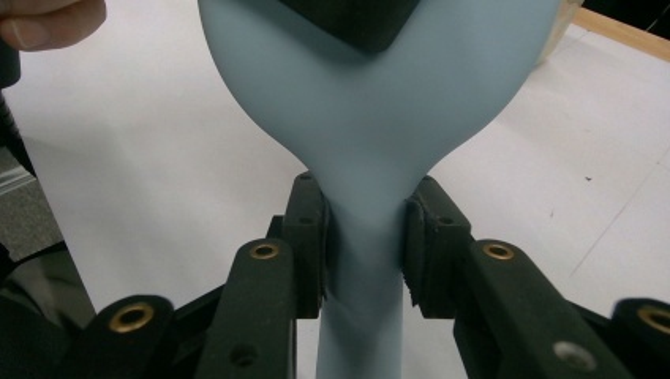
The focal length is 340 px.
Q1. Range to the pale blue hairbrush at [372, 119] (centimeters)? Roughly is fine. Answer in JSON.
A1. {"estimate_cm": 8}

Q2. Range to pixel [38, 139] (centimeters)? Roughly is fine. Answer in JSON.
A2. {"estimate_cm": 25}

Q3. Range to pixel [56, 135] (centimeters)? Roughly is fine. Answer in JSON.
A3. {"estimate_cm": 25}

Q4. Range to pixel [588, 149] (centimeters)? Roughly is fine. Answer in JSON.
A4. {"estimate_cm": 26}

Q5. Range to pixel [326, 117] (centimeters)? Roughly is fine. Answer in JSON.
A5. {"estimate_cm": 8}

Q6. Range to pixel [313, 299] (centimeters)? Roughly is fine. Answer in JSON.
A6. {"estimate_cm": 8}

